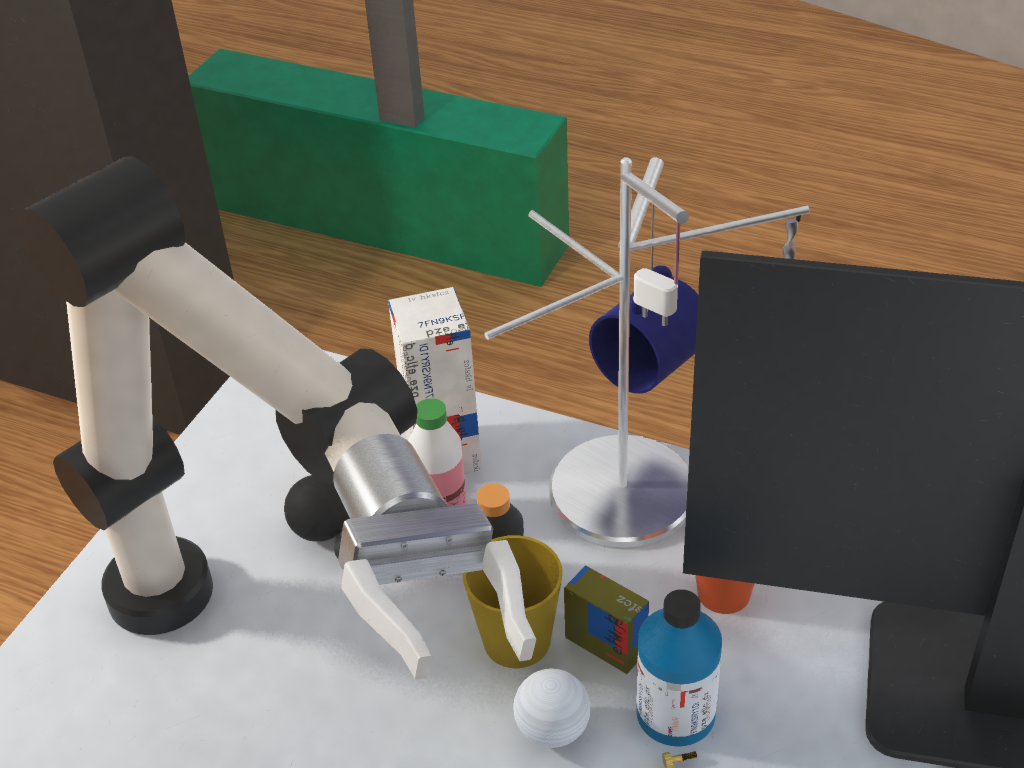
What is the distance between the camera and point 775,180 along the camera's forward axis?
3499 millimetres

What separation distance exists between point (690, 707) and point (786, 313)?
0.371m

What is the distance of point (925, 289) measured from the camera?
0.993 m

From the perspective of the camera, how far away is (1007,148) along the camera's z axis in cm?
355.6

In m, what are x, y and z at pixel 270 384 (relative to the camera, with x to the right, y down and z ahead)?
(-0.182, 0.000, 1.084)

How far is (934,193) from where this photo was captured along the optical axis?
3.431m

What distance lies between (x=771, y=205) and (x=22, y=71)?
5.782ft

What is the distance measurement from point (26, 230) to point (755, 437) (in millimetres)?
562

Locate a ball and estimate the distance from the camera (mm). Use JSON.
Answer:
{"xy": [551, 708], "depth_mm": 1210}

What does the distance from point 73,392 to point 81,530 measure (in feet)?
1.202

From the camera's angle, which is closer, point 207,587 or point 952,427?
point 952,427

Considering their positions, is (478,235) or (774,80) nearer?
(478,235)

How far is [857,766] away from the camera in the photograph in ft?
4.019

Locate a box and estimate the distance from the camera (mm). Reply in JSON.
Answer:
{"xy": [439, 361], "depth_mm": 1388}

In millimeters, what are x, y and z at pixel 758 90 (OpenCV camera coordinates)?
(653, -778, 3805)

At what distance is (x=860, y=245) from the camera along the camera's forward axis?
3.295 m

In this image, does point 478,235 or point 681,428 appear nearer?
point 681,428

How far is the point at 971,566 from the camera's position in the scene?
1.166 m

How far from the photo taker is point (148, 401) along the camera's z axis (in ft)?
3.863
